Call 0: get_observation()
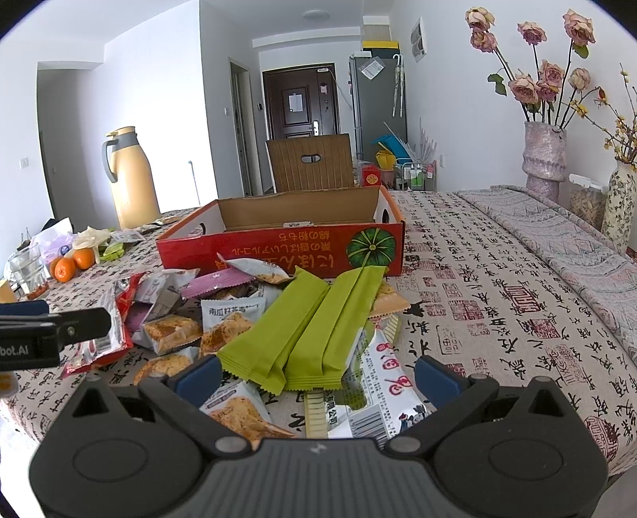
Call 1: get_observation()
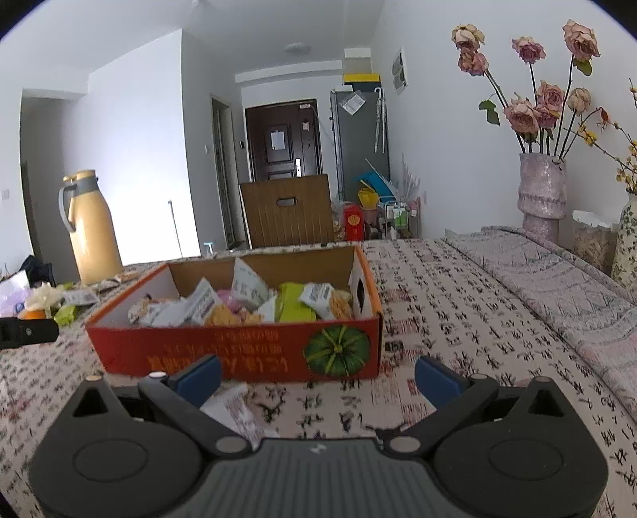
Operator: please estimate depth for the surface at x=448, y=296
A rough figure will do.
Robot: Roughly 0.4 m.
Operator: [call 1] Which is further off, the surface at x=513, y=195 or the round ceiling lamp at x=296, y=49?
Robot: The round ceiling lamp at x=296, y=49.
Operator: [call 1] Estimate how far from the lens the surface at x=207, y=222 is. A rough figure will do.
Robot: Roughly 3.0 m.
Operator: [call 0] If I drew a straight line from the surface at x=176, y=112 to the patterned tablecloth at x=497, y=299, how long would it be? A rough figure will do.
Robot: Roughly 3.2 m.
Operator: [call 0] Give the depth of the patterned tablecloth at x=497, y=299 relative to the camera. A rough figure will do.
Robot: Roughly 0.3 m.
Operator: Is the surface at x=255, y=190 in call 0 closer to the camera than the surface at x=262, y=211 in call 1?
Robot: Nope.
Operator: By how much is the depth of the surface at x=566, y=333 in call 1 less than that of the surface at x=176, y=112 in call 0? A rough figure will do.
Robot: 2.1 m.
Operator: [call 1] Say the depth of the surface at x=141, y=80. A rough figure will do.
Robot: Roughly 2.1 m.
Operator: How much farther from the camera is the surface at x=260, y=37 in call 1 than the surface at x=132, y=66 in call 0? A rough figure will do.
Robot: 0.5 m.
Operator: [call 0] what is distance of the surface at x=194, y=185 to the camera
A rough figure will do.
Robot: Roughly 2.8 m.
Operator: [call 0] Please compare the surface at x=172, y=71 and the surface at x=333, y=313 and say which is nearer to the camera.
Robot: The surface at x=333, y=313.
